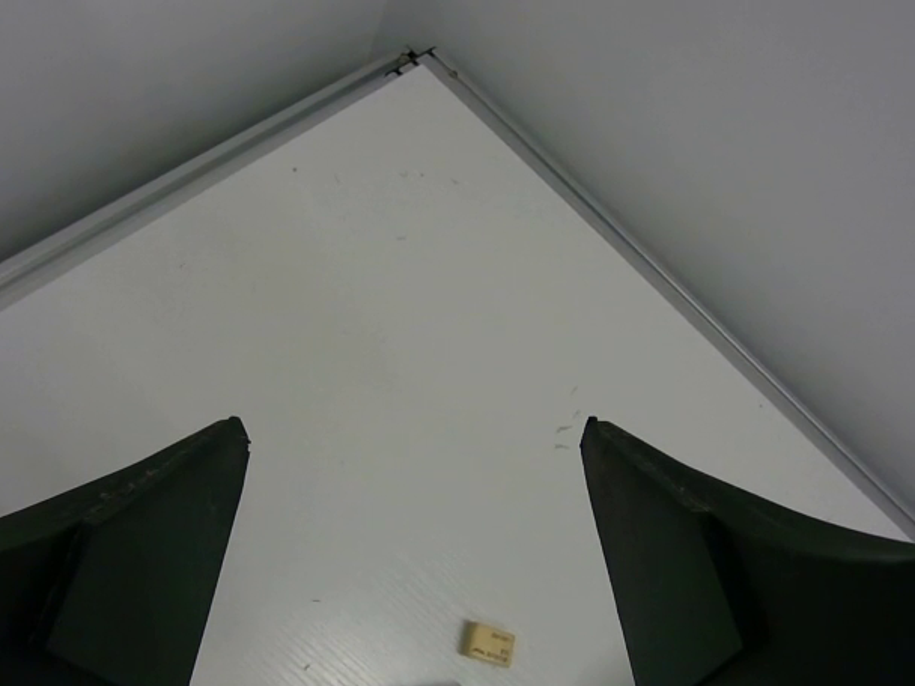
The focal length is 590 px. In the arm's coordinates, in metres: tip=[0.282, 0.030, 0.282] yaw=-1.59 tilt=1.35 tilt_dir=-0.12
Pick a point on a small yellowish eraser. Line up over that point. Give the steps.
Small yellowish eraser: pixel (485, 643)
Going straight down, the gripper lands at: (248, 566)
Error right in the image ≈ 0.161 m
Error up in the image ≈ -0.045 m
Image right, in the arm's axes = (cos(yaw), sin(yaw)) = (cos(-1.59), sin(-1.59)) = (-0.019, -1.000)
Image up, in the arm's axes = (-sin(yaw), cos(yaw)) = (1.000, -0.019)
Move = error right × image right + error up × image up = 0.161 × (-0.019, -1.000) + (-0.045) × (1.000, -0.019) = (-0.048, -0.160) m
Goal = tip + move = (0.282, 0.030) + (-0.048, -0.160) = (0.234, -0.130) m
Length of the move = √((-0.048)² + (-0.160)²) = 0.167 m
Lined up before moving (within 0.02 m)? 0.167 ≥ 0.02, so no
